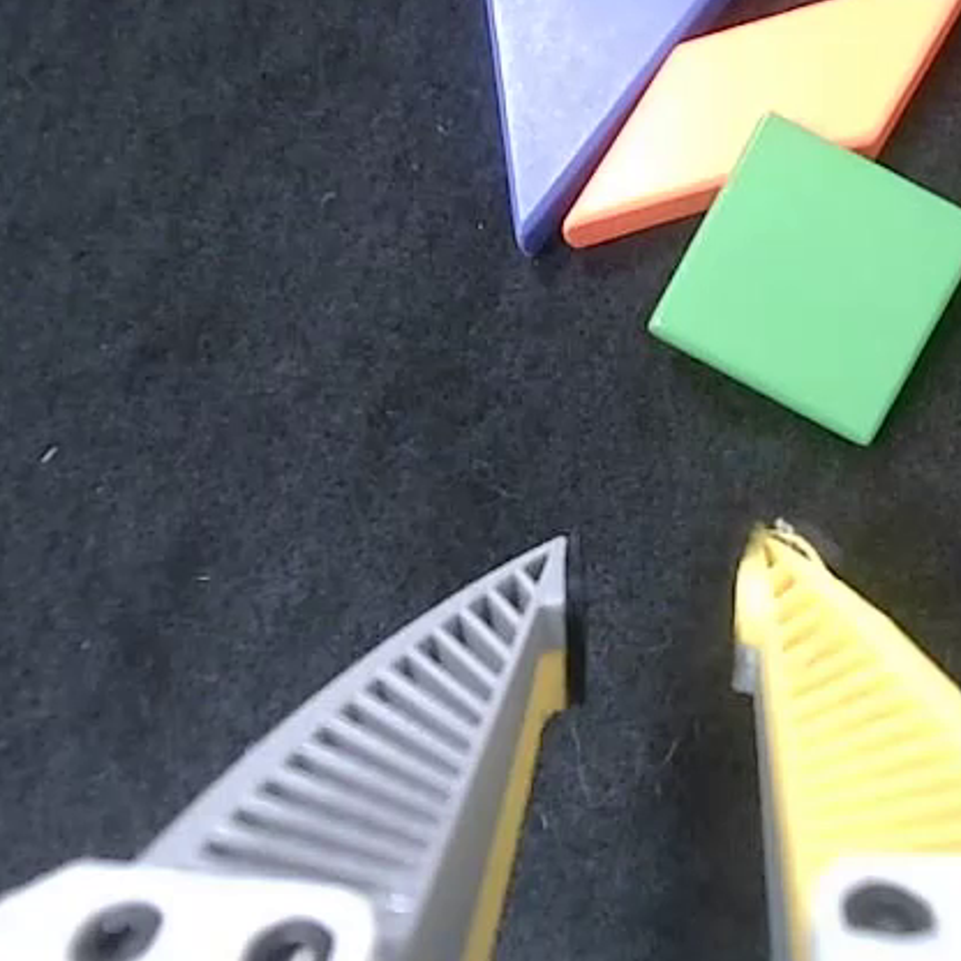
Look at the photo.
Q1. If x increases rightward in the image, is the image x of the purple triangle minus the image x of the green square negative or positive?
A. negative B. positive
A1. A.

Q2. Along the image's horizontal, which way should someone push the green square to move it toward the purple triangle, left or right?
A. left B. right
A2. A.

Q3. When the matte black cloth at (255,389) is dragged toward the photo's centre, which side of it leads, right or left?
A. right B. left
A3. A.

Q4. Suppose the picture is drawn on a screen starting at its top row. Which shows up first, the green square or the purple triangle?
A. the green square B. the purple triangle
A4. B.

